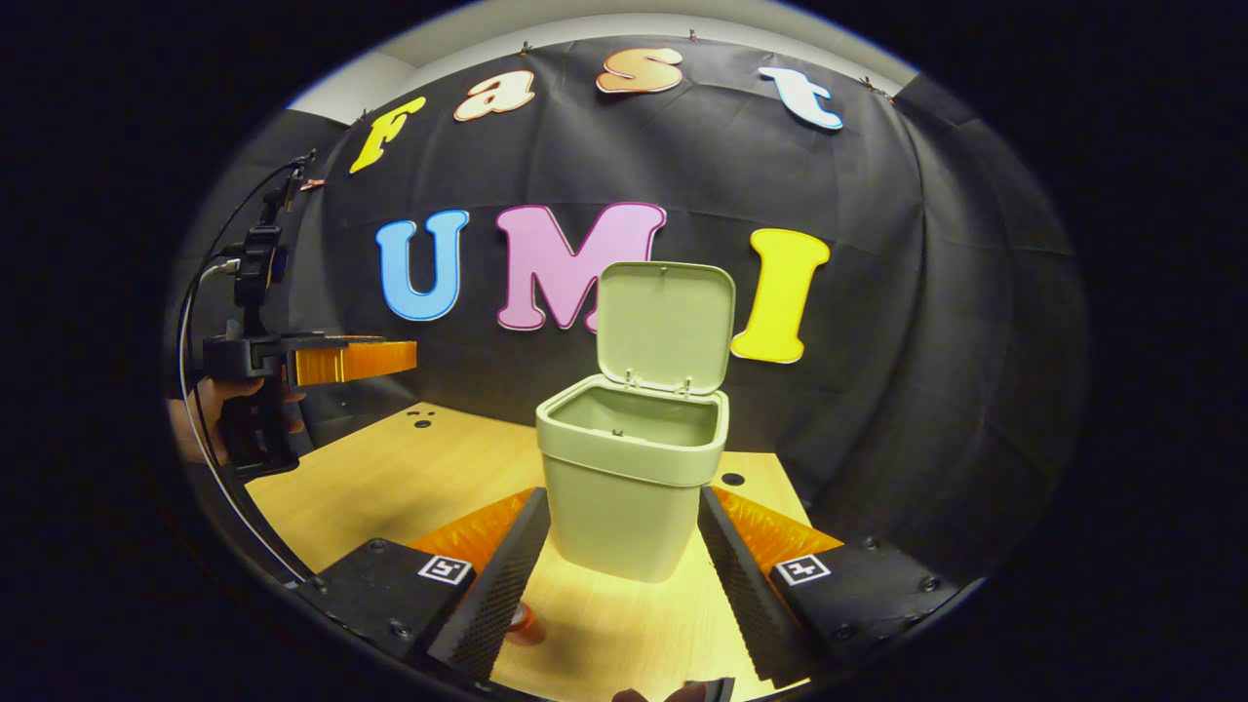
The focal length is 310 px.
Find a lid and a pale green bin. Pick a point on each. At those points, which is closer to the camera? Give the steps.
Lid: pixel (665, 300), depth ≈ 43.0 cm
Pale green bin: pixel (635, 425), depth ≈ 50.8 cm
Compare the depths: 43.0 < 50.8
Closer to the camera: lid
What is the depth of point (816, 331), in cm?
56.1
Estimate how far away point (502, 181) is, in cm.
54.2
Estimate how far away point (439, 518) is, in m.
0.420
